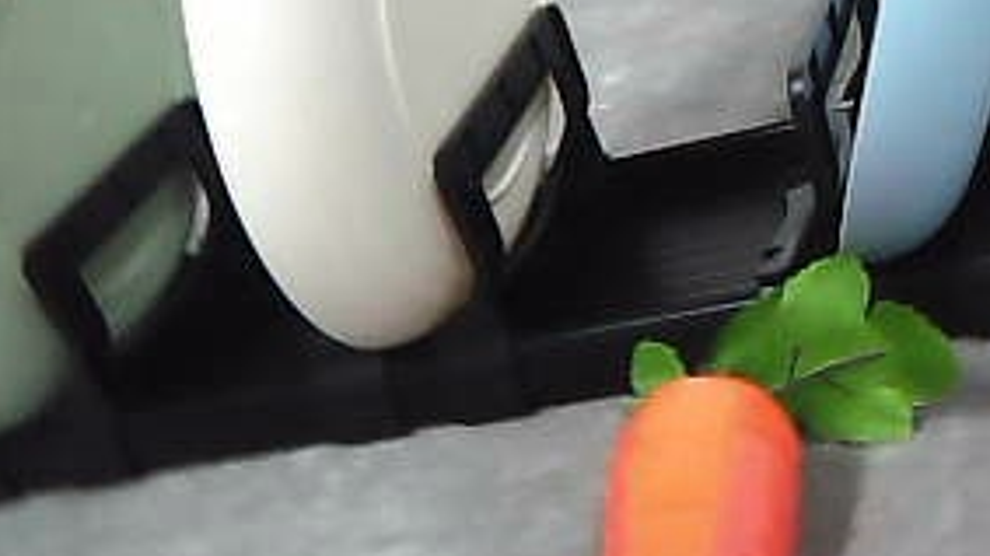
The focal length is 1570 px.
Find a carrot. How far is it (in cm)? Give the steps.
Position in the image: (704, 487)
Endpoints: (606, 515), (799, 515)
Size in the image = 799 - 606 = 193 px
True size ~ 4.0 cm
Distance = focal length * true size / size in the image = 1570 * 4.0 / 193 = 32.5 cm
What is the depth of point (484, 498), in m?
0.409
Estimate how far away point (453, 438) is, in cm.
43.9
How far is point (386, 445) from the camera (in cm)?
44.8
